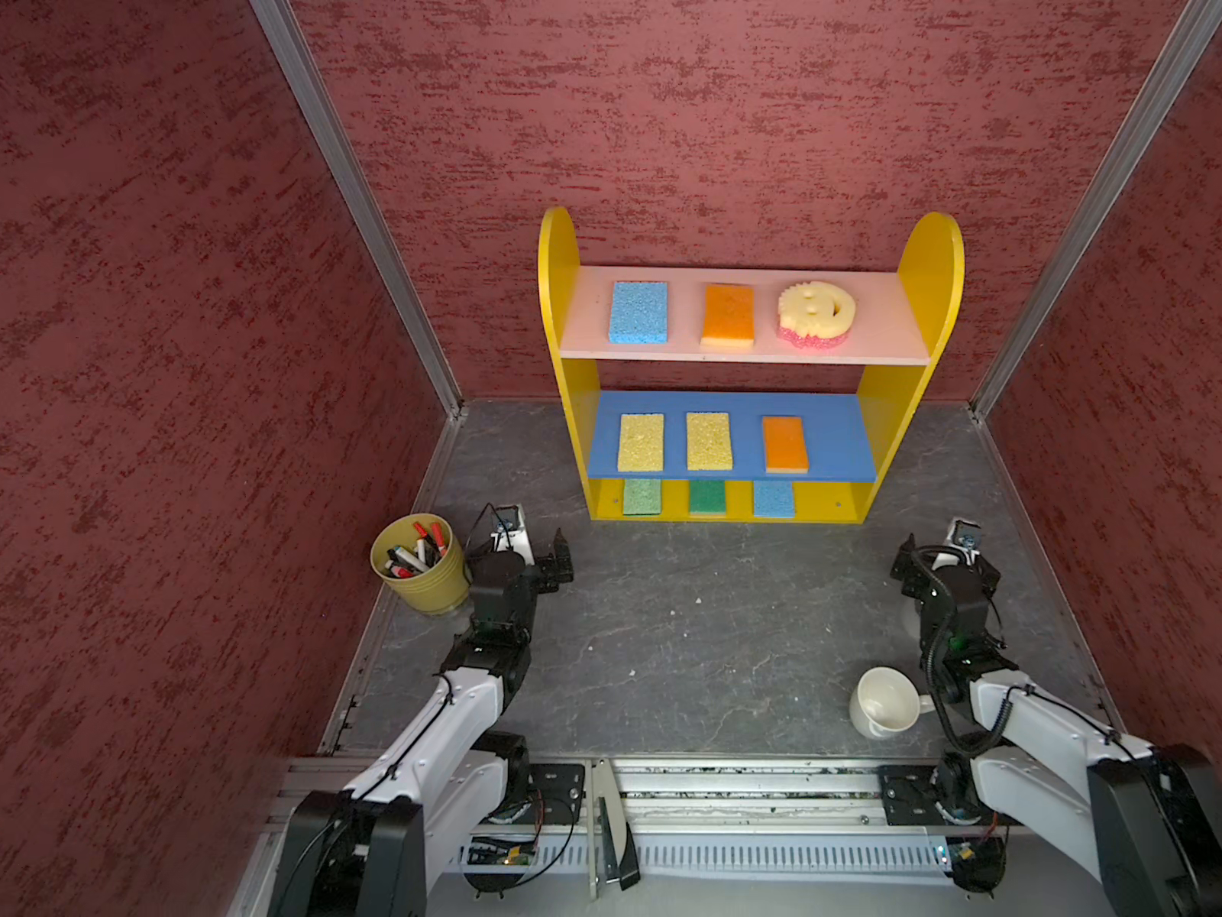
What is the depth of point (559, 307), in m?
0.80
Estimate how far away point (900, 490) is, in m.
1.10
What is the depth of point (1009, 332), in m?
1.13
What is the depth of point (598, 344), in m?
0.74
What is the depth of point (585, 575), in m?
0.97
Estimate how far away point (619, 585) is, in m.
0.96
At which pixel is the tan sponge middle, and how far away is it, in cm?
(785, 439), 97.0 cm
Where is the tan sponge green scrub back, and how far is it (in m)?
(708, 497), 1.044 m
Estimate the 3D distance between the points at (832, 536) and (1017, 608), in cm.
32.2
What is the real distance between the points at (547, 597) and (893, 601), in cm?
58.7
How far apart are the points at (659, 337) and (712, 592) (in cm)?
45.6
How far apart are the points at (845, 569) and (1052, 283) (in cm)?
65.1
